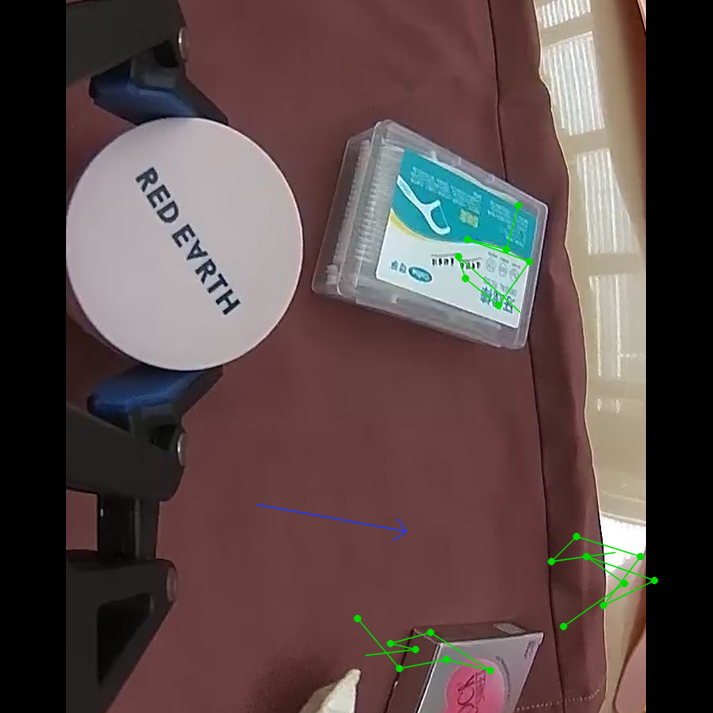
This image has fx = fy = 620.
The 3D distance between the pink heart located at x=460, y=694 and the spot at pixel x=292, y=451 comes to fourteen centimetres.
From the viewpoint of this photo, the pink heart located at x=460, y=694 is twenty-three centimetres away.
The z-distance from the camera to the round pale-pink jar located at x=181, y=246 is twelve centimetres.
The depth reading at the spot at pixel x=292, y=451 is twenty centimetres.
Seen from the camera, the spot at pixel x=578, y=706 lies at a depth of twenty-seven centimetres.
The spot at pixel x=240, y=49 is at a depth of seventeen centimetres.
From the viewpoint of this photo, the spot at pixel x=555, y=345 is twenty-five centimetres away.
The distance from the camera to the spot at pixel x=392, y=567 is twenty-three centimetres.
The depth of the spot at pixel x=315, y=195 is nineteen centimetres.
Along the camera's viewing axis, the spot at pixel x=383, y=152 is eighteen centimetres out.
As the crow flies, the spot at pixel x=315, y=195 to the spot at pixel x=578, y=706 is twenty-eight centimetres.
